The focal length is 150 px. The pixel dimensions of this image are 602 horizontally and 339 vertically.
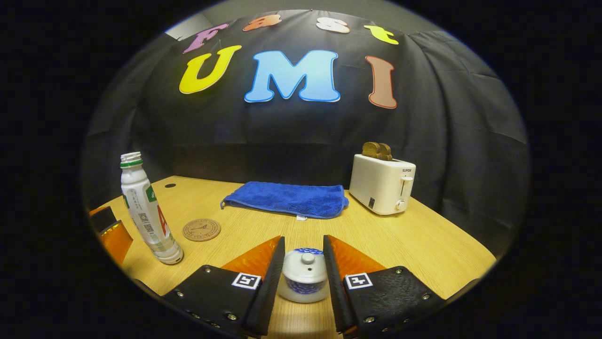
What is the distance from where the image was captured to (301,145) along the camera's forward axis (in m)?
0.551

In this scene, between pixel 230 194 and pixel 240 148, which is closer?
pixel 230 194

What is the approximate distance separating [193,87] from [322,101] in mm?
609

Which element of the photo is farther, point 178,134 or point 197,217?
point 178,134

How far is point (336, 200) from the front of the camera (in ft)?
1.318

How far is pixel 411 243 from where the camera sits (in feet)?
0.716

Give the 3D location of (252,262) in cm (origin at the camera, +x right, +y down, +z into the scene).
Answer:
(-3.8, 7.7, 9.2)

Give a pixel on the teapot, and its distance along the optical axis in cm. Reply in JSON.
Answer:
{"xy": [304, 286], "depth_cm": 10.4}

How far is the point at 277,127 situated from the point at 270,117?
55 millimetres

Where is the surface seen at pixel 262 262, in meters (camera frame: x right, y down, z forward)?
(-0.030, 0.078, 0.093)

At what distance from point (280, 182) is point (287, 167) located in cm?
7.7

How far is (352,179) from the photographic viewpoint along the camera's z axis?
0.530 meters

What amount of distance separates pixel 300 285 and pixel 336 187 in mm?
412

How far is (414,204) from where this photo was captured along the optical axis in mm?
410

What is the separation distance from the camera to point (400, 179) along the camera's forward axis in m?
0.323

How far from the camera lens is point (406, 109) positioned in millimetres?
520

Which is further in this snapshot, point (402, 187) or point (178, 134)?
point (178, 134)

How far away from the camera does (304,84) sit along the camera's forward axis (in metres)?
0.481

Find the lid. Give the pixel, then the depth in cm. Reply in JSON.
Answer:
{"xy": [304, 266], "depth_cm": 11.7}

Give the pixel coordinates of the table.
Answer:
(423, 245)
